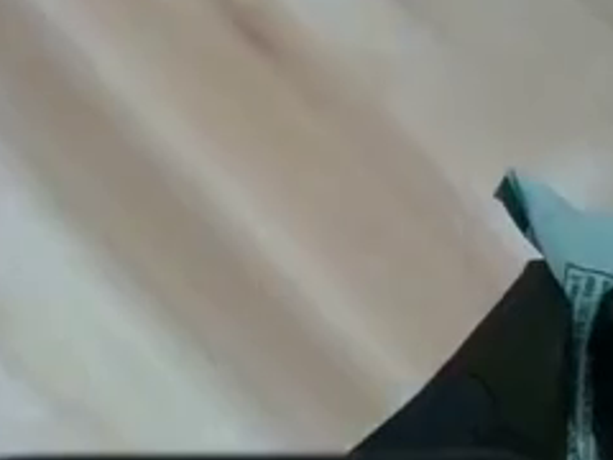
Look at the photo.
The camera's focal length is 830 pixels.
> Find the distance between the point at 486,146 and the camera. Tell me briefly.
Depth: 16.1 cm.
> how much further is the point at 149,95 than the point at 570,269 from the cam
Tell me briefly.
By about 10.1 cm.
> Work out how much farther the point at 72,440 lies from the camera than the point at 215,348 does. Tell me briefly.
Approximately 3.7 cm.
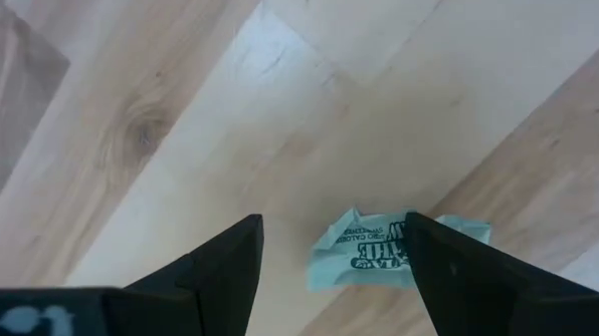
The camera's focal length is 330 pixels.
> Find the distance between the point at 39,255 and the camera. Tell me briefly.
Depth: 15.4 cm.
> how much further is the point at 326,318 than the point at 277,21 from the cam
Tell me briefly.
By about 2.1 cm.
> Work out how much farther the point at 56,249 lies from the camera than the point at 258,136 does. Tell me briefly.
Approximately 2.9 cm.
